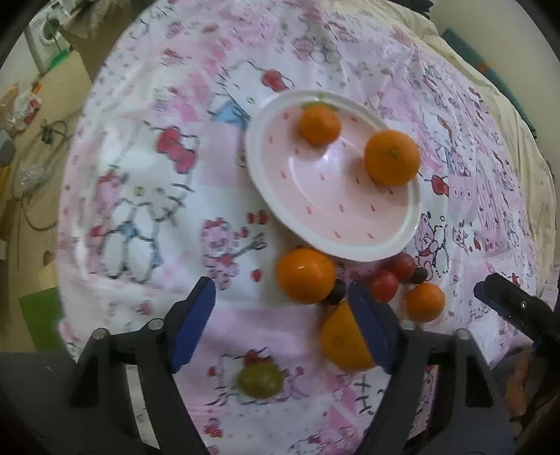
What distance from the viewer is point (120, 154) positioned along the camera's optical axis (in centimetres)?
14.3

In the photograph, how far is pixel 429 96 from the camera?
11.99 inches

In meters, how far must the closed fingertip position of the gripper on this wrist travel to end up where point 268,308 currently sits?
0.040

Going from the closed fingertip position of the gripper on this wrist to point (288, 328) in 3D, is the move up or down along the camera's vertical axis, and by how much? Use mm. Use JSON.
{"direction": "down", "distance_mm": 46}

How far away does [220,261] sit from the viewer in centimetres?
15.3

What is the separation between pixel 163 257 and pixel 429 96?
510mm

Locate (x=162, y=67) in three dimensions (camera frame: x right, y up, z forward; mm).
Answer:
(-140, 186, 174)

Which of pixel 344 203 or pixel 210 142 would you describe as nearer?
pixel 210 142

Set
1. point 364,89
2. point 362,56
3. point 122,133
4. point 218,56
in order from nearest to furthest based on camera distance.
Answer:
point 122,133 < point 218,56 < point 364,89 < point 362,56

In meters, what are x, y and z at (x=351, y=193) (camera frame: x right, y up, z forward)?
(0.072, 0.032, 0.213)

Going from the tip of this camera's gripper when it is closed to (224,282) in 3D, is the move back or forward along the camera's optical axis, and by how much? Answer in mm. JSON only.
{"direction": "forward", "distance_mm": 19}

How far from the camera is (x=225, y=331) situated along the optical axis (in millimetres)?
138

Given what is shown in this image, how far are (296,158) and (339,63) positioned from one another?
0.636ft

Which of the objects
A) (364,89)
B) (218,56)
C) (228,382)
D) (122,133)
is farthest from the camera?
(364,89)

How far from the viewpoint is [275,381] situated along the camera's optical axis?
0.119 meters

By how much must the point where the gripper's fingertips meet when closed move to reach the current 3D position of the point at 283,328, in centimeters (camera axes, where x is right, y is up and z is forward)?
(0.2, -4.6, 2.3)

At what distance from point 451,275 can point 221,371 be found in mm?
276

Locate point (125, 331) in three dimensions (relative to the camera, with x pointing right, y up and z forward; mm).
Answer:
(-111, -76, 110)

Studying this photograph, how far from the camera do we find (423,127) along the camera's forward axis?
0.266 m

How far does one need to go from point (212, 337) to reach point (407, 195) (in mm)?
237

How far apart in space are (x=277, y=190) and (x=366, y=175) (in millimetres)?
112

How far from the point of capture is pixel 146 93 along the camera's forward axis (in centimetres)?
16.2

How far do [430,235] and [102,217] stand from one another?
331mm

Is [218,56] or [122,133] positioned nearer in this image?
[122,133]

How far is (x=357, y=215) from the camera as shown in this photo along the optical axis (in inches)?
8.14

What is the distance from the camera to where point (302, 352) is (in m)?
0.152

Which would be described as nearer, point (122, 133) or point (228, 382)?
point (228, 382)
